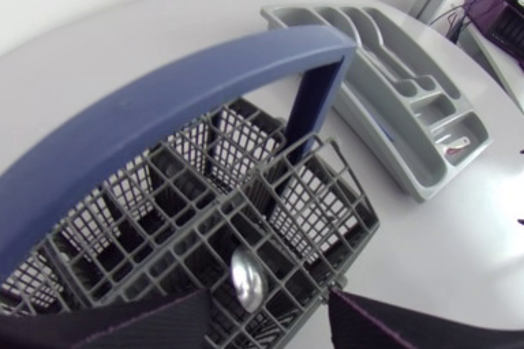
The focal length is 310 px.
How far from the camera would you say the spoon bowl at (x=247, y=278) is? approximately 0.140 meters
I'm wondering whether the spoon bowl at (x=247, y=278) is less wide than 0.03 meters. yep
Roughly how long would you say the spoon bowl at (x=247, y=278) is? approximately 0.031 meters
